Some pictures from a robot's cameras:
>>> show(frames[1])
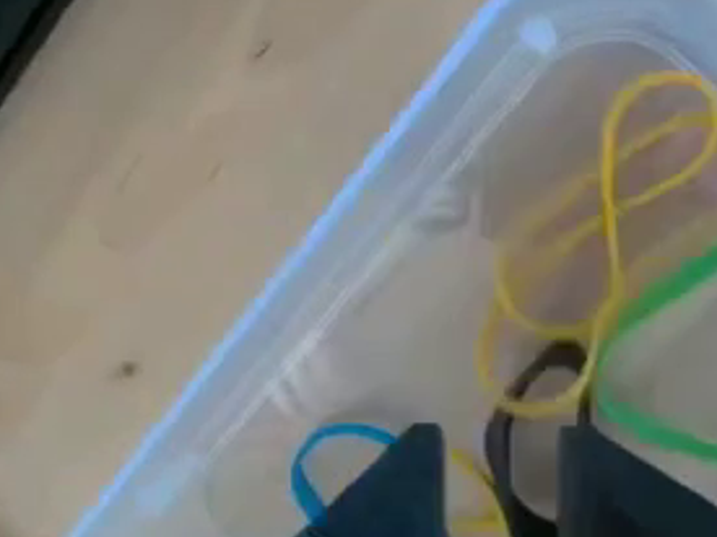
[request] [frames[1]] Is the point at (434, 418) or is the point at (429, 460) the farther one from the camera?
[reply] point at (434, 418)
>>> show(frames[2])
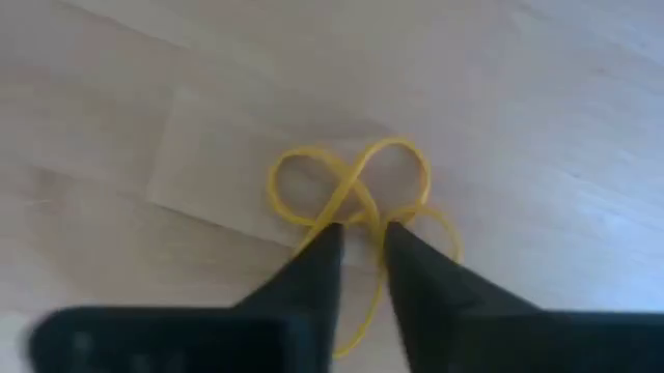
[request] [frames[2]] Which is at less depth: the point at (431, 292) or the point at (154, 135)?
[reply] point at (431, 292)
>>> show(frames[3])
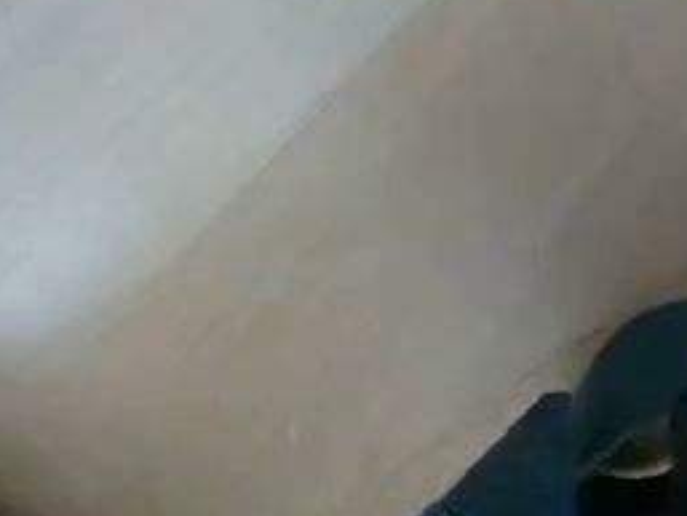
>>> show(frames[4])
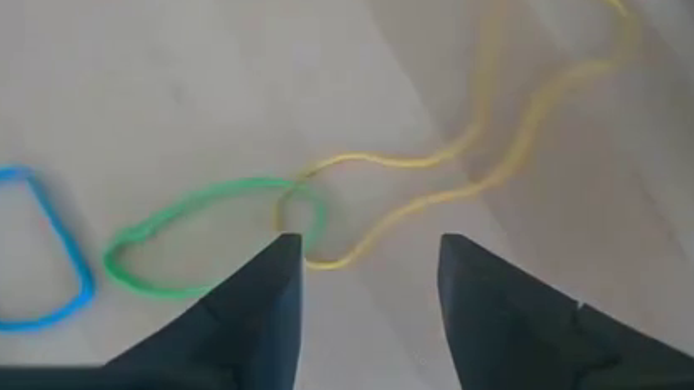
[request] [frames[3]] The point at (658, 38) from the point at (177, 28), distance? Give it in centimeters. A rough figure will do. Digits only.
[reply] 6
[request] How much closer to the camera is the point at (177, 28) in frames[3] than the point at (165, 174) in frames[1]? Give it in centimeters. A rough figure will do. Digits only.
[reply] 9
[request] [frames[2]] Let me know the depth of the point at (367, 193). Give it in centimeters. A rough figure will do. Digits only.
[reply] 10
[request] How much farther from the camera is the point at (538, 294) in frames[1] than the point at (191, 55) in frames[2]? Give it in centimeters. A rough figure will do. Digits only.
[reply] 11
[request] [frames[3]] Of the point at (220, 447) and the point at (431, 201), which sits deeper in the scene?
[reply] point at (220, 447)
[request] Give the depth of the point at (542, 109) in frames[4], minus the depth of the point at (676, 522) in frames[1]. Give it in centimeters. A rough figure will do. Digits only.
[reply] 11
